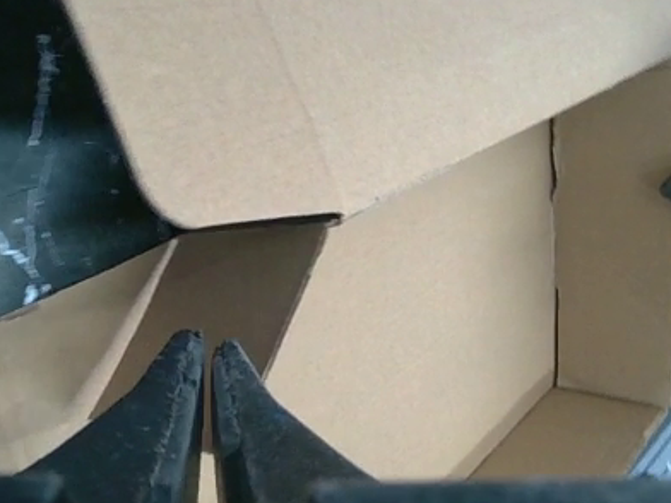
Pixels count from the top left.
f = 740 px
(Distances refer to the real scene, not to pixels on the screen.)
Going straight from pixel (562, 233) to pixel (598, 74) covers 14.4 cm.
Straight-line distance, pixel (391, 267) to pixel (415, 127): 11.3 cm.
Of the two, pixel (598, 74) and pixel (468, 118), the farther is pixel (598, 74).
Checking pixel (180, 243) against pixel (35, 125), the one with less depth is pixel (35, 125).
